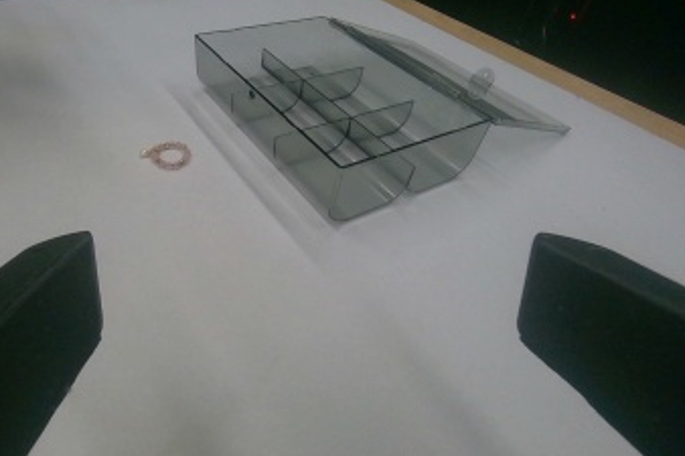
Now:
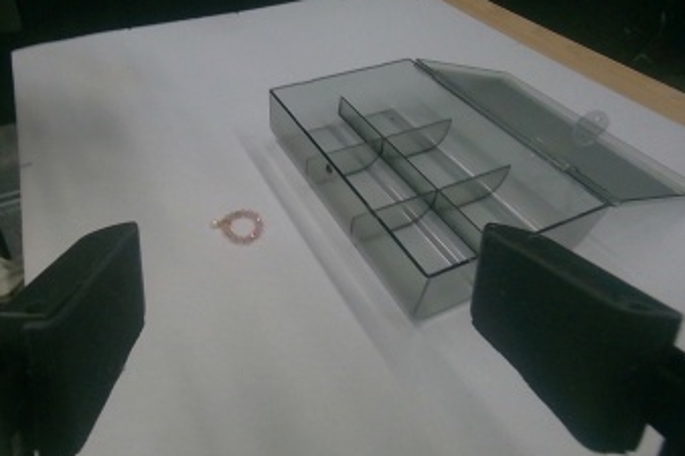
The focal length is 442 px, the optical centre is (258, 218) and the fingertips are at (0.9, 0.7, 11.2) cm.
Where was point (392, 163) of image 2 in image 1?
[310, 103]
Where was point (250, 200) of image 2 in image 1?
[179, 134]
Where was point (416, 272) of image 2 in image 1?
[330, 164]
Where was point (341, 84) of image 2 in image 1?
[263, 34]
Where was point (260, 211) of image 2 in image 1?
[188, 143]
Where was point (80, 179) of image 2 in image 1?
[3, 118]
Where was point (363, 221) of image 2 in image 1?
[286, 141]
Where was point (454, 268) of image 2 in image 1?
[364, 161]
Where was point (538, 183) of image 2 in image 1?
[436, 114]
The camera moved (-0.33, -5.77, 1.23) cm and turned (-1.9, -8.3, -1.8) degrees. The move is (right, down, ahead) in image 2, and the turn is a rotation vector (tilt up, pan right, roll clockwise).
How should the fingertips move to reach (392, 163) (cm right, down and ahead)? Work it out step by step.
Match in image 1: (310, 103)
Lens distortion: small
Without the rotation = (310, 103) rotated by (1.9, 8.3, 1.8) degrees = (381, 86)
Parallax in y = 86 - 163 = -77 px
Pixels from centre = 86 - 218 = -132 px
Depth = (focal length * move down - pixels from centre * move ahead) / parallax = (442 * (-5.77) - (-132) * 1.23) / (-77) = (-2550.34 - (-162.36)) / (-77) = -2387.98 / (-77) = 31.0 cm
Right of the camera = (x - centre x) * depth / focal length = (392 - 258) * 31.0 / 442 = 9.4 cm
Down from the camera = (y - centre y) * depth / focal length = (163 - 218) * 31.0 / 442 = -3.9 cm
From the fingertips = (right, down, depth) - fingertips = (9.4, -3.9, 31.0) - (0.9, 0.7, 11.2) = (8.5, -4.6, 19.8) cm
Between the fingers? no
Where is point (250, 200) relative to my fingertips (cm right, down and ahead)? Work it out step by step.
Match in image 1: (179, 134)
Lens distortion: small
Without the rotation = (179, 134) rotated by (1.9, 8.3, 1.8) degrees = (246, 119)
Parallax in y = 119 - 200 = -81 px
Pixels from centre = 119 - 218 = -99 px
Depth = (focal length * move down - pixels from centre * move ahead) / parallax = (442 * (-5.77) - (-99) * 1.23) / (-81) = (-2550.34 - (-121.77)) / (-81) = -2428.57 / (-81) = 30.0 cm
Right of the camera = (x - centre x) * depth / focal length = (250 - 258) * 30.0 / 442 = -0.5 cm
Down from the camera = (y - centre y) * depth / focal length = (200 - 218) * 30.0 / 442 = -1.2 cm
From the fingertips = (right, down, depth) - fingertips = (-0.5, -1.2, 30.0) - (0.9, 0.7, 11.2) = (-1.4, -1.9, 18.8) cm
Between the fingers? no
